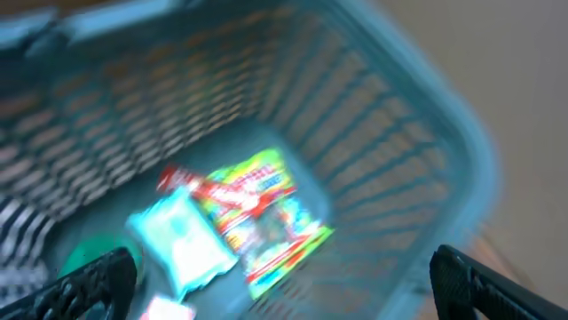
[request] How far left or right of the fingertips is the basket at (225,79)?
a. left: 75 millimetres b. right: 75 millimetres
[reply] a.
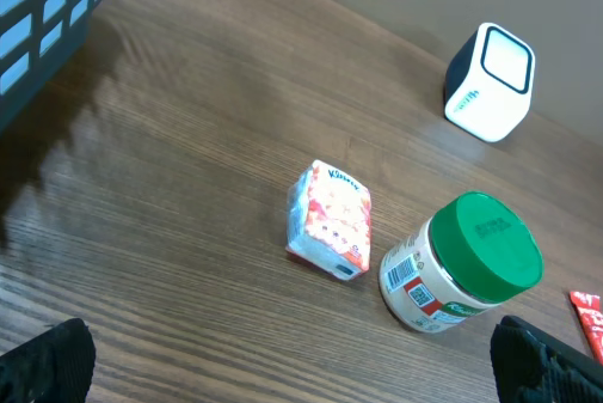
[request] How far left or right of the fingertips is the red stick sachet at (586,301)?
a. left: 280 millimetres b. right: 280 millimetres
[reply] b.
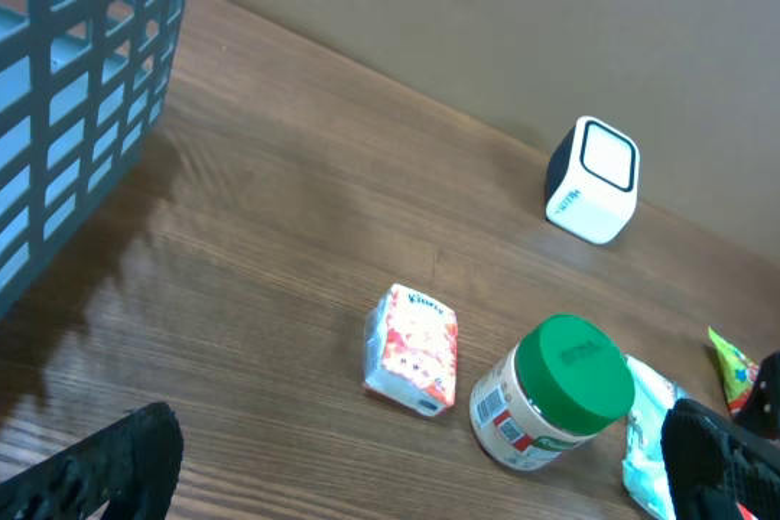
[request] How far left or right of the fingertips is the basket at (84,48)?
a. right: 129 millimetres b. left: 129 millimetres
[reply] b.
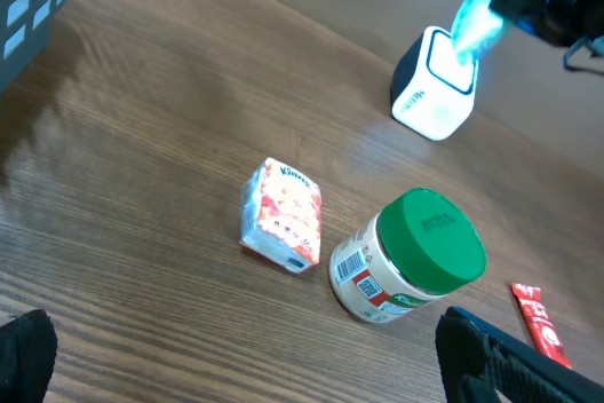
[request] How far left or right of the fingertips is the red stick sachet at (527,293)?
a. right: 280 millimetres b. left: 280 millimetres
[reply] a.
